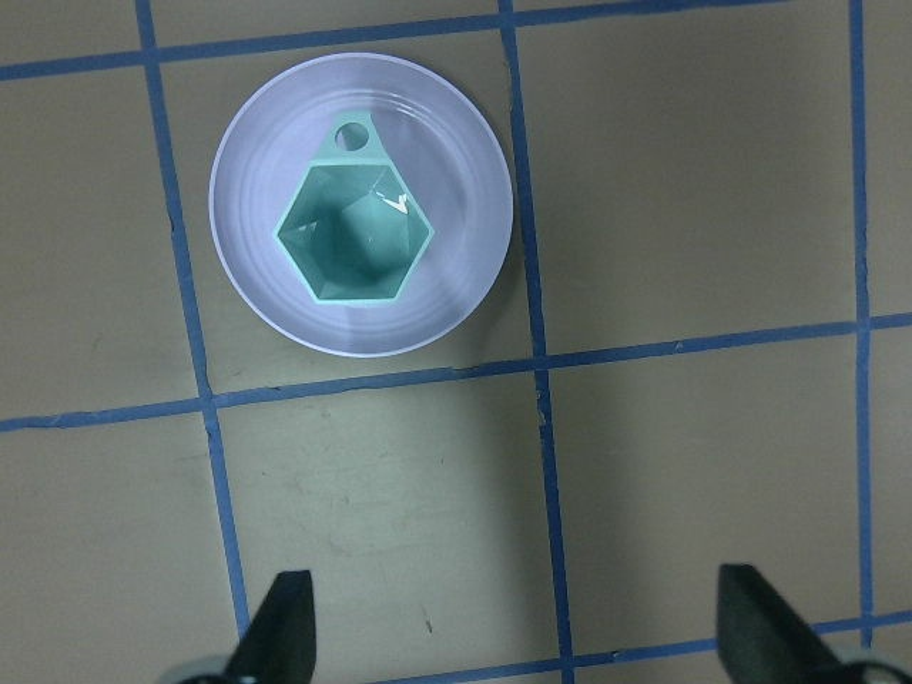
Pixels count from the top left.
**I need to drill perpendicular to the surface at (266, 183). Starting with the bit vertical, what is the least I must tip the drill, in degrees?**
15

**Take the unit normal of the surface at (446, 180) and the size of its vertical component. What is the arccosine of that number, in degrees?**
8

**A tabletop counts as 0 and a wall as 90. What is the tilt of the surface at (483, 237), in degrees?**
31

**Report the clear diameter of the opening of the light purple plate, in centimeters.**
19.0

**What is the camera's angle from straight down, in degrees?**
8

